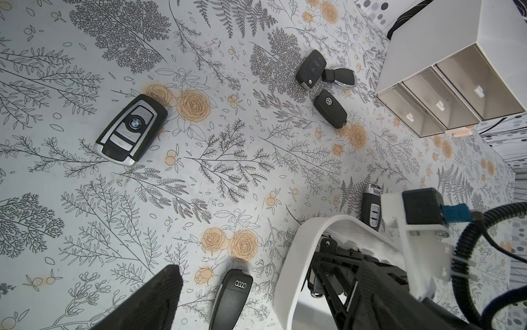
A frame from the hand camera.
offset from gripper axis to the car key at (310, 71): 69 millimeters to the right; 80 millimeters up.
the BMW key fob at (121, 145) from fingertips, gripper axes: 151 millimeters to the left; 20 millimeters up; 119 millimeters forward.
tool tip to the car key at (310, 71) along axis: 260 millimeters.
